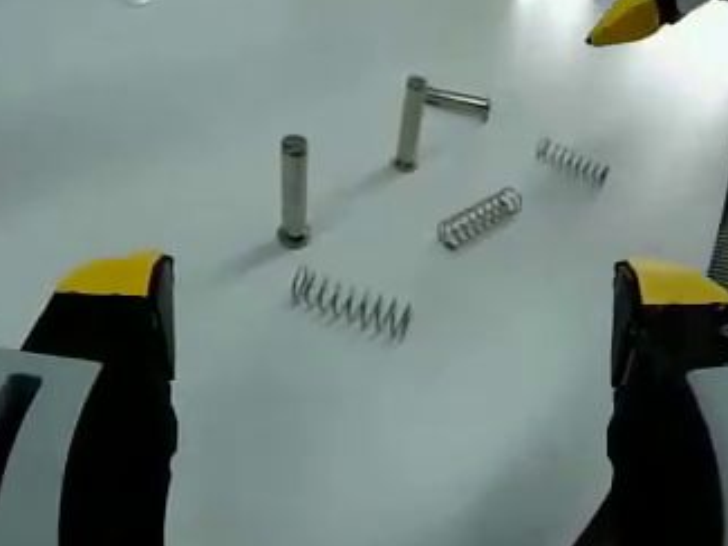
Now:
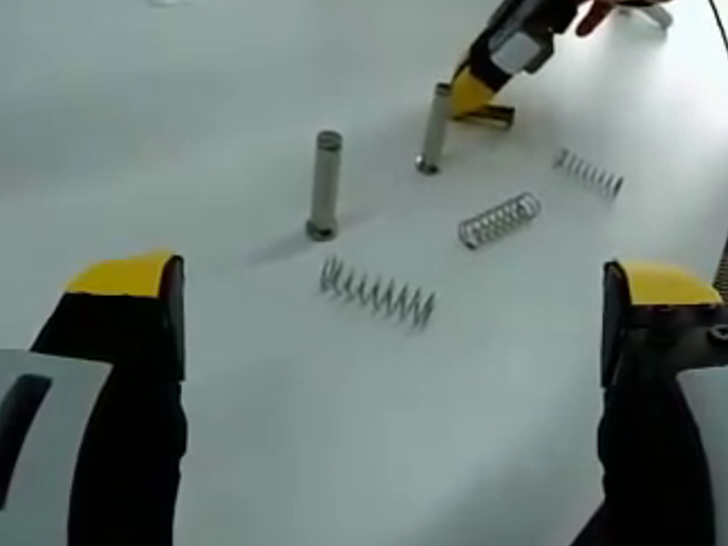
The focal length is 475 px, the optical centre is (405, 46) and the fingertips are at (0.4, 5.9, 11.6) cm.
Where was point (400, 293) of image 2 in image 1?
[375, 304]
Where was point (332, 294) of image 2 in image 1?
[304, 307]
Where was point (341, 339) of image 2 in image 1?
[320, 350]
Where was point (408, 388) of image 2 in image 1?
[389, 403]
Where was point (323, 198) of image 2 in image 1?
[293, 203]
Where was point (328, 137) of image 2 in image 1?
[293, 142]
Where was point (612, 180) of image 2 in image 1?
[598, 169]
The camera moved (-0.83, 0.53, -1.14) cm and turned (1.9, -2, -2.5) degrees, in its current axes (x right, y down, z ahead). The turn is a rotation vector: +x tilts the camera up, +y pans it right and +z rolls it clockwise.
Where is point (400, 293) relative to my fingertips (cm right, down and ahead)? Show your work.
Match in image 1: (375, 304)
Lens distortion: significant, but it mostly cancels in the depth
With the camera's turn undone = (375, 304) rotated by (-1.9, 2, 2.5) degrees = (379, 323)
Parallax in y = 323 - 293 = 30 px
Pixels from centre = 323 - 46 = 277 px
Depth = (focal length * move down - pixels from centre * move ahead) / parallax = (475 * 0.53 - 277 * (-1.14)) / 30 = (251.75 - (-315.78)) / 30 = 567.53 / 30 = 18.9 cm
Right of the camera: about -0.2 cm
Down from the camera: about 10.9 cm
Offset = (right, down, depth) - fingertips = (-0.2, 10.9, 18.9) - (0.4, 5.9, 11.6) = (-0.6, 5.0, 7.3) cm
Is that point where the fingertips would close? no
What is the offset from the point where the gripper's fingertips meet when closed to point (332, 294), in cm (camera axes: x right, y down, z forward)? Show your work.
Match in image 1: (304, 307)
Lens distortion: too large to triangulate
Estimated depth: about 19.2 cm
Right of the camera: about -3.3 cm
Down from the camera: about 11.2 cm
Offset = (right, down, depth) - fingertips = (-3.3, 11.2, 19.2) - (0.4, 5.9, 11.6) = (-3.7, 5.3, 7.6) cm
Is that point where the fingertips would close? no
